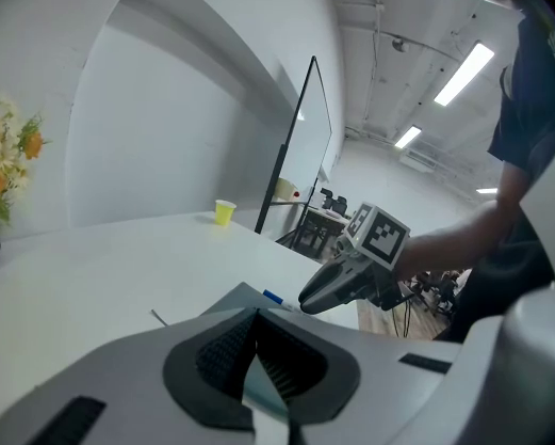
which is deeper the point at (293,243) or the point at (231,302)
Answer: point at (293,243)
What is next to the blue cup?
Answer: The cup is actually yellow, and it stands near a large black-framed screen or panel.
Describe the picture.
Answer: A wide-angle gripper view shows a white table with a cup and flowers at the left, while a person at the right holds a handheld gripper with a black-and-white marker cube.
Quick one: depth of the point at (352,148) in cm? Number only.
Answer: 461.7
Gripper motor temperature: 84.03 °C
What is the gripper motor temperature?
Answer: The gripper motor temperature is 84.03 °C.
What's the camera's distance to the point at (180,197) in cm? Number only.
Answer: 66.4
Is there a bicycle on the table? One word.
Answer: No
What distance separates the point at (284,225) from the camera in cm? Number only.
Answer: 266.1
